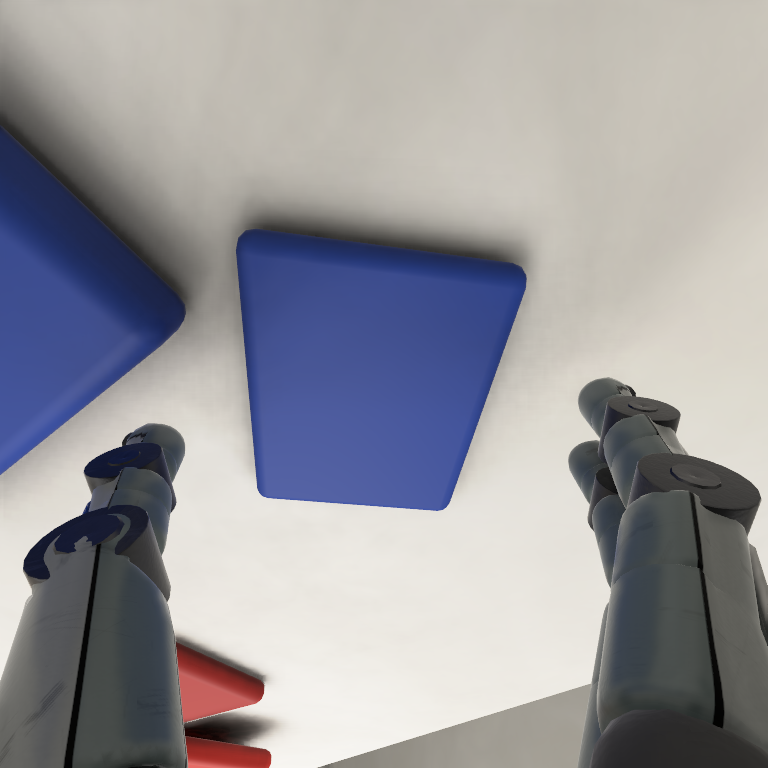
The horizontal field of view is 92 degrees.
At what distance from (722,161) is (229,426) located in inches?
8.24

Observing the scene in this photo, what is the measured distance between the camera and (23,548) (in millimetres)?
228

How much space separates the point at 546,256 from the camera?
13.2 centimetres

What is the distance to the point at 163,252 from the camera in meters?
0.130

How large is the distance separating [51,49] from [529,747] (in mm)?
2405

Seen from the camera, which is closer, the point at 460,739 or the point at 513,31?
the point at 513,31

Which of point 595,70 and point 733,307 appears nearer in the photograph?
point 595,70

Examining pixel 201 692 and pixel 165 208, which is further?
pixel 201 692

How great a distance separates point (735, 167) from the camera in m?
0.117

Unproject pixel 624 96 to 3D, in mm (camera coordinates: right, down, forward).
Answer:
(70, -83, 107)

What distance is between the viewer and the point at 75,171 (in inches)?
4.56

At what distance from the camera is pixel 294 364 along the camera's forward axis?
0.140m

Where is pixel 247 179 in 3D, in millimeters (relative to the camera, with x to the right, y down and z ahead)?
(-43, -65, 118)

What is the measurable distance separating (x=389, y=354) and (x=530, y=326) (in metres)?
0.058

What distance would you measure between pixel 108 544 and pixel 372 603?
0.799 ft

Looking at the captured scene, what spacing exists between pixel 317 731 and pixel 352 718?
6.4 centimetres

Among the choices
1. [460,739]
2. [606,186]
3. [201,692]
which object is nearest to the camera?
[606,186]

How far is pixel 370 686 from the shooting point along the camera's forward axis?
0.363 m

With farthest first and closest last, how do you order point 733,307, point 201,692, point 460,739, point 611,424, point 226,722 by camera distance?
point 460,739
point 226,722
point 201,692
point 733,307
point 611,424

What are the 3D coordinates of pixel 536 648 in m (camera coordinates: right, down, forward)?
(0.131, 0.228, 0.318)

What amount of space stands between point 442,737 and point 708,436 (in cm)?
252.1

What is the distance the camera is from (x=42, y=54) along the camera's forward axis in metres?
0.100

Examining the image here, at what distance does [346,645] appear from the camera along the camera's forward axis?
310mm
